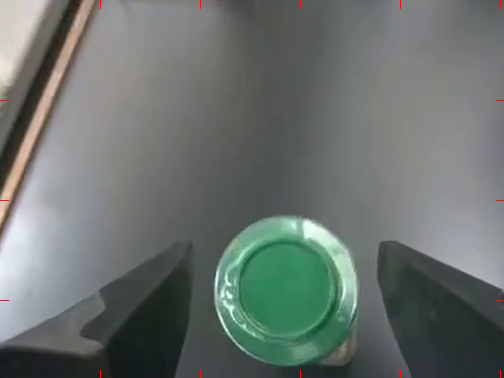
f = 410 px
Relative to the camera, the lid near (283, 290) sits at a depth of 12.2 cm.
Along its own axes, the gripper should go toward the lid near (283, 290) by 0.0 cm left and 1.5 cm down.
